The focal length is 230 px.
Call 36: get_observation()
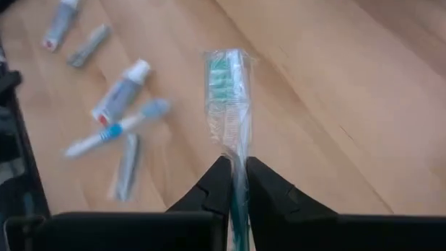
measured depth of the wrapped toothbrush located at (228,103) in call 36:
4.8 in.
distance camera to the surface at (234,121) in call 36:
4.8 in.
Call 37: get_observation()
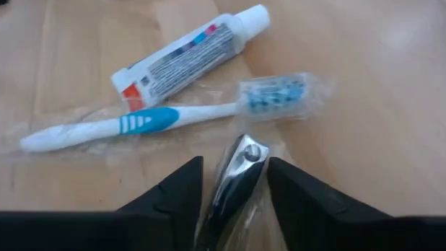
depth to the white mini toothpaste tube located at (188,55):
5.4 in.
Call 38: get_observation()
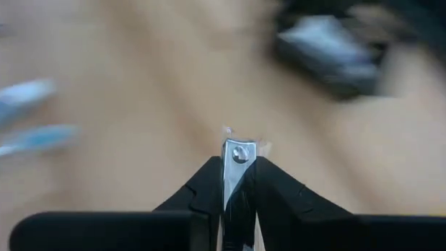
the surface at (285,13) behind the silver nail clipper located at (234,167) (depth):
7.3 in.
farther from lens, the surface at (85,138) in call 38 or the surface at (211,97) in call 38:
The surface at (211,97) in call 38.
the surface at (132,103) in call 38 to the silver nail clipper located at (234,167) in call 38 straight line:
7.1 in.
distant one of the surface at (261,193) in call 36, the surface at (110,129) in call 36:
The surface at (110,129) in call 36.
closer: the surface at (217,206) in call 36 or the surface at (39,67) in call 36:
The surface at (217,206) in call 36.
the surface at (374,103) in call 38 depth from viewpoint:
12.1 in.
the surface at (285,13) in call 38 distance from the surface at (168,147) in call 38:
8.2 in.
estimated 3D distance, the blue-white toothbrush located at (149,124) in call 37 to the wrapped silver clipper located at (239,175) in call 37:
2.2 in.
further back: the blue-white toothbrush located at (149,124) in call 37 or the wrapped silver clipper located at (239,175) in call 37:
The blue-white toothbrush.
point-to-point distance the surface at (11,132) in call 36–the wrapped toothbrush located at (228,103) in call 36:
15.6 in.
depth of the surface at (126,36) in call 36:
13.0 in.
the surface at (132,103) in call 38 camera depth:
9.5 in.
